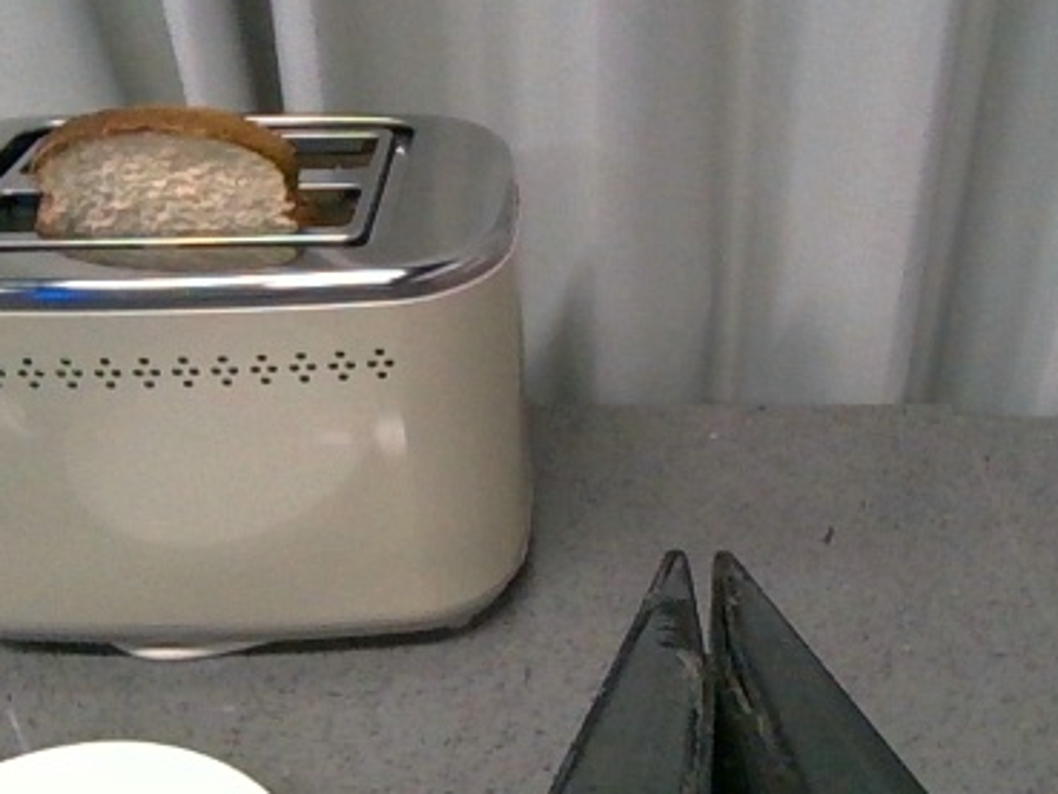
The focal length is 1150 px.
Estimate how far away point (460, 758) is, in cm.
42.8
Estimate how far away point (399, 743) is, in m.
0.434
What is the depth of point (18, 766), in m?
0.403
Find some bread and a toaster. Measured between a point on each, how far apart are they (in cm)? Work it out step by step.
Bread: pixel (130, 170), depth ≈ 39.4 cm
Toaster: pixel (207, 442), depth ≈ 40.7 cm
Difference in the image plane ≈ 9.8 cm
Depth difference = 40.7 - 39.4 = 1.3 cm
Straight-line distance = √(difference in the image plane² + depth difference²) = √(9.8² + 1.3²) = 9.9 cm
